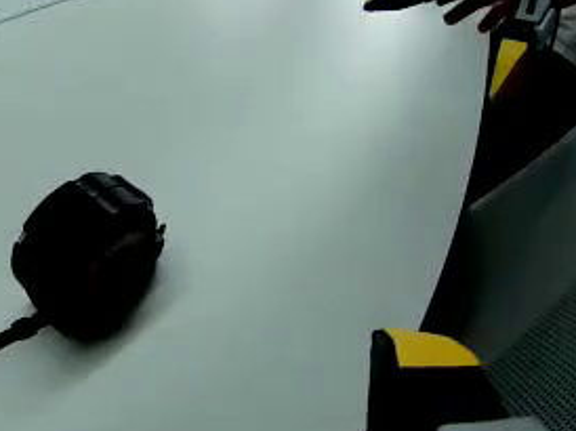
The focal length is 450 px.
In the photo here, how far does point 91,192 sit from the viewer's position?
21.1 centimetres

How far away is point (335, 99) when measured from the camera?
0.494m

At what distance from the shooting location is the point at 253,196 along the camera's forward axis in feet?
1.182

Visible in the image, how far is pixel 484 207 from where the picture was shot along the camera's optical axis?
1.440 ft

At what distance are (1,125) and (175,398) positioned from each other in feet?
0.923

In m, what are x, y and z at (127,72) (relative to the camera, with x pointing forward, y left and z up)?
(0.428, 0.167, 0.151)

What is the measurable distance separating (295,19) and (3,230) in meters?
0.522

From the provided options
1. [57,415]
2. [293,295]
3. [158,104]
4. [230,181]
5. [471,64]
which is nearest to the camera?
[57,415]

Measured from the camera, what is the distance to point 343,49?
23.53 inches

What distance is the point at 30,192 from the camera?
0.960ft

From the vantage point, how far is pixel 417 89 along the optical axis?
1.875 feet

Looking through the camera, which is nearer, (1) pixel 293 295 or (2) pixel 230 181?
(1) pixel 293 295

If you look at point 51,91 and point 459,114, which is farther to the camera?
point 459,114

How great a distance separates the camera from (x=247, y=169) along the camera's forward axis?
379 mm

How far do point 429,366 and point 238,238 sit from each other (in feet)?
0.787

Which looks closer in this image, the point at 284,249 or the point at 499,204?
the point at 284,249

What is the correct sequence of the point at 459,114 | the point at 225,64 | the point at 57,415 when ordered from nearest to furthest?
the point at 57,415
the point at 225,64
the point at 459,114

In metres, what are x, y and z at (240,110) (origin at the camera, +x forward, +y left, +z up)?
(0.434, 0.046, 0.105)

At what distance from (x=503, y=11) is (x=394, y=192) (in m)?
0.206

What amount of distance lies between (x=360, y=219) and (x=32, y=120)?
0.303 meters

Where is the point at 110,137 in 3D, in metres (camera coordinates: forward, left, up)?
(0.356, 0.153, 0.066)

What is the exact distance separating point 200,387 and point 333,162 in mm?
243

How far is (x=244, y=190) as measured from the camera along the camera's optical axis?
0.361 meters
